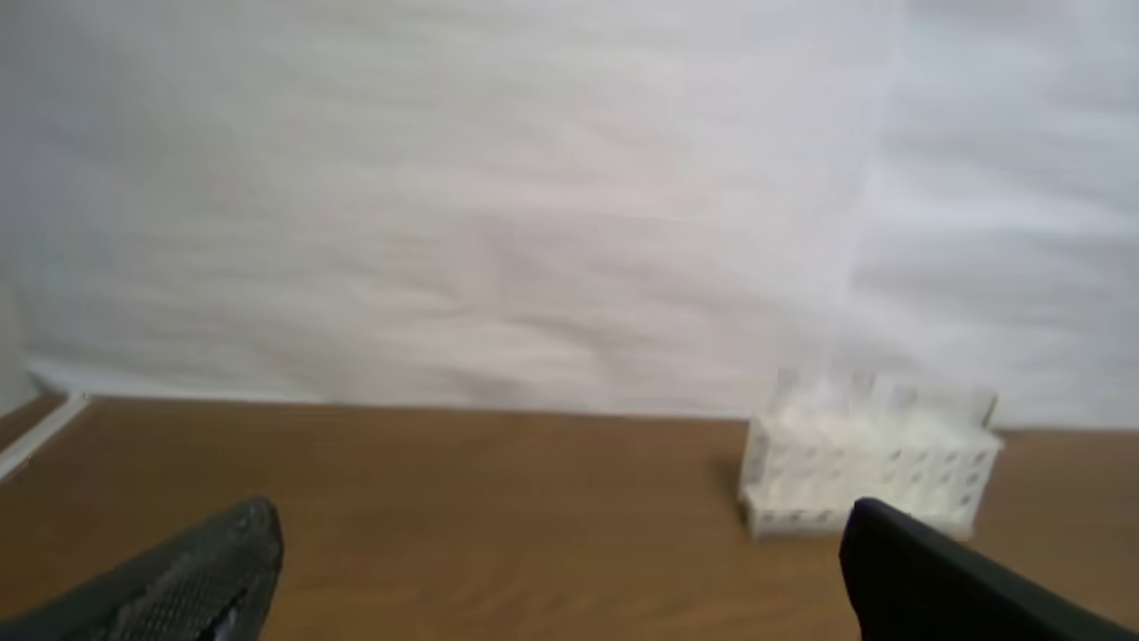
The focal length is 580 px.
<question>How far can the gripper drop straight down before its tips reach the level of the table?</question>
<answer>I'd estimate 254 millimeters.</answer>
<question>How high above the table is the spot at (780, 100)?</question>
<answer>It's 334 millimeters up.</answer>
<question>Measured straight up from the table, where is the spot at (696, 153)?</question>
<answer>It's 284 millimeters up.</answer>
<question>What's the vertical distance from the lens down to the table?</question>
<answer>It's 321 millimeters up.</answer>
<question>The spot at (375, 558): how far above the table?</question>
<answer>Its height is 0 millimeters.</answer>
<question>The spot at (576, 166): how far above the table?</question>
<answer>It's 268 millimeters up.</answer>
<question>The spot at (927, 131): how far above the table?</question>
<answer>Its height is 312 millimeters.</answer>
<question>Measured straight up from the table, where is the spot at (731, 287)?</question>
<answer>Its height is 153 millimeters.</answer>
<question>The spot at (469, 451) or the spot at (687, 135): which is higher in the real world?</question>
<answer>The spot at (687, 135) is higher.</answer>
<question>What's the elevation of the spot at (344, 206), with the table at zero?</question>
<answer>It's 223 millimeters up.</answer>
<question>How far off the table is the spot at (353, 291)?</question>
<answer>It's 136 millimeters up.</answer>
